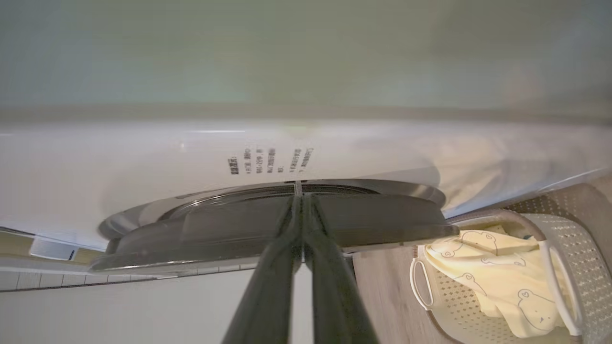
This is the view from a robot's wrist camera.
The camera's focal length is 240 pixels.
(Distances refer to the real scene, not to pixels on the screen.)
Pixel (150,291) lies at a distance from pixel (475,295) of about 97.3 cm.
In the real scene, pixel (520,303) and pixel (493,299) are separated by 4.1 cm, point to point.
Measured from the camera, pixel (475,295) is 40.2 cm away.
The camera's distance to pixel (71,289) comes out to 74.1 cm.
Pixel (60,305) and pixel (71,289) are 5.6 cm apart.
